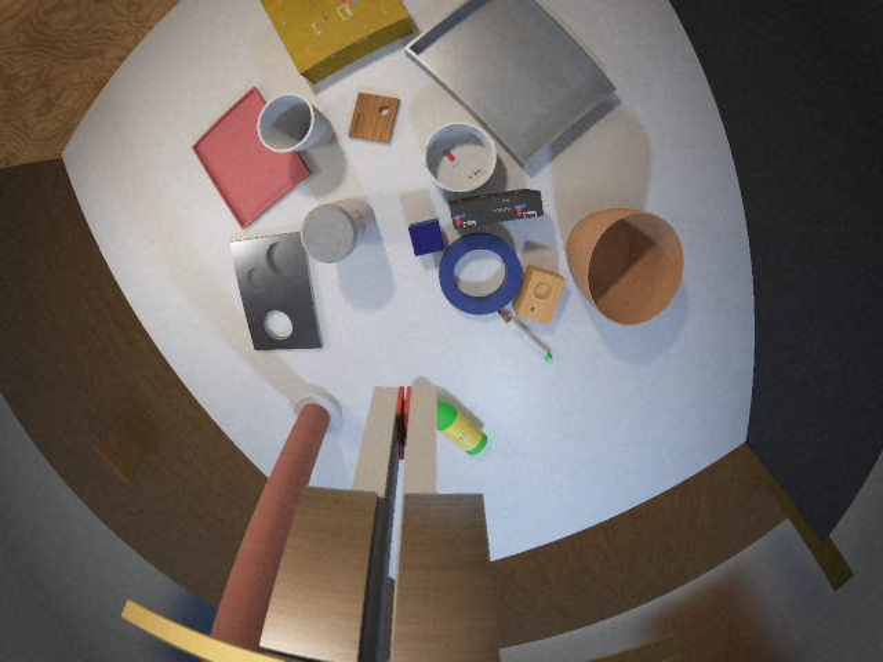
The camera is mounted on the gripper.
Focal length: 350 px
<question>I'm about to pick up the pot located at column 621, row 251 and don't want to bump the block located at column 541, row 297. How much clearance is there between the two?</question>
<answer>About 0.9cm.</answer>
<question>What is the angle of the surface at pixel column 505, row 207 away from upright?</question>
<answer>About 90°.</answer>
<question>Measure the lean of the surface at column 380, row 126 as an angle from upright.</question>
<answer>About 90°.</answer>
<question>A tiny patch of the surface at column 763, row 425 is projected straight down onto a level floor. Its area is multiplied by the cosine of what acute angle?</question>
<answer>About 90°.</answer>
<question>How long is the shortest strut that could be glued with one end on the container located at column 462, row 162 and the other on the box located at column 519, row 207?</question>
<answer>About 1.1cm.</answer>
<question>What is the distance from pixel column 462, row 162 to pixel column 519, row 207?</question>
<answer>About 10.9cm.</answer>
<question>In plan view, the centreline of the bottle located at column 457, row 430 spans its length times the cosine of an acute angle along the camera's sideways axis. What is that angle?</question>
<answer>About 48°.</answer>
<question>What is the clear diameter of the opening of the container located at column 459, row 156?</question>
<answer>About 8.1cm.</answer>
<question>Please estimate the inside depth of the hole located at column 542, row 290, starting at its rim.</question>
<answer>About 0.6cm.</answer>
